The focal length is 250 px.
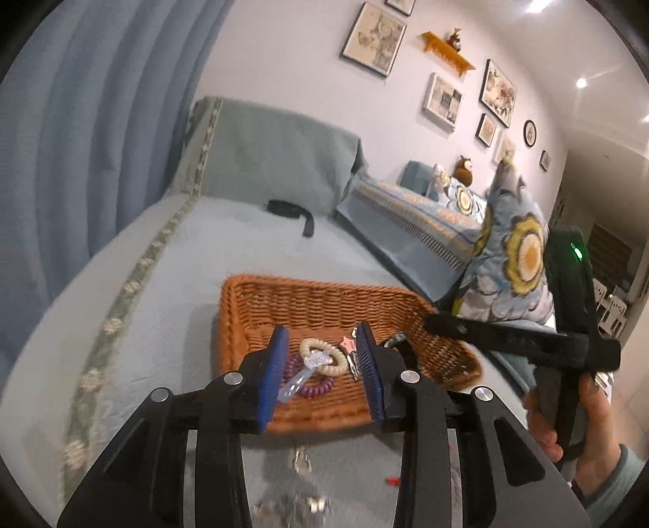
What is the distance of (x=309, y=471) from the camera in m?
0.155

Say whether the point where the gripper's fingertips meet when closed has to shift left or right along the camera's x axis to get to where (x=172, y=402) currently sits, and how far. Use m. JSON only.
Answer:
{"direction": "left", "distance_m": 0.050}

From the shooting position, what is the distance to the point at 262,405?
0.071 metres

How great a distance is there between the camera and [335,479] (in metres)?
0.152

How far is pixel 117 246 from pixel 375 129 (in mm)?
1310

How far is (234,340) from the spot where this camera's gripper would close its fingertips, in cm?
9.6

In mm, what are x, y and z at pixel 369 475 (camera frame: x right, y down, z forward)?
(40, 180, 160)

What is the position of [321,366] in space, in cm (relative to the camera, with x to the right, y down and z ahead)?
(-0.3, 9.2, 22.4)

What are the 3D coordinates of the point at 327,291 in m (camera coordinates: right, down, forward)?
(0.004, 0.029, 0.325)

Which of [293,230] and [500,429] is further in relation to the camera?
[293,230]

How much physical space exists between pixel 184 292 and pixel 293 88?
113.5 centimetres

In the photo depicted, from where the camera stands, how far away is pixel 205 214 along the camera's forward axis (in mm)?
673

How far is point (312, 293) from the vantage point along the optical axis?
0.317m

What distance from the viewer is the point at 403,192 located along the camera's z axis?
0.932 m

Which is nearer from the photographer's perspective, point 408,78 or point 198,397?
point 198,397

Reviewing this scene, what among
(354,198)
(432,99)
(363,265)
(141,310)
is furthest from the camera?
(432,99)

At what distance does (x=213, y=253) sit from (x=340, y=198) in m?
0.776

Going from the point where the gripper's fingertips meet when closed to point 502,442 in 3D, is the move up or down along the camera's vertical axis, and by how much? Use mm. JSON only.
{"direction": "down", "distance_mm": 19}

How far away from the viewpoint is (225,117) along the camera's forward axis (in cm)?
85.2

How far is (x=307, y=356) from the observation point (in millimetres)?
229

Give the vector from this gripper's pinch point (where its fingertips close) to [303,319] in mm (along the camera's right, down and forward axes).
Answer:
(-27, 30, 185)

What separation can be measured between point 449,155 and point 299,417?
1.770 meters

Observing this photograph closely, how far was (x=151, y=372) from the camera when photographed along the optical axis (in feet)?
0.613

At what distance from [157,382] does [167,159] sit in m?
1.001

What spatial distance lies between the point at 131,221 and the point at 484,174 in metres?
2.197

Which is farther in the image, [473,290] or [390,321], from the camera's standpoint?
[473,290]

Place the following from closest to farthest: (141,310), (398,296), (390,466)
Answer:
(390,466), (141,310), (398,296)
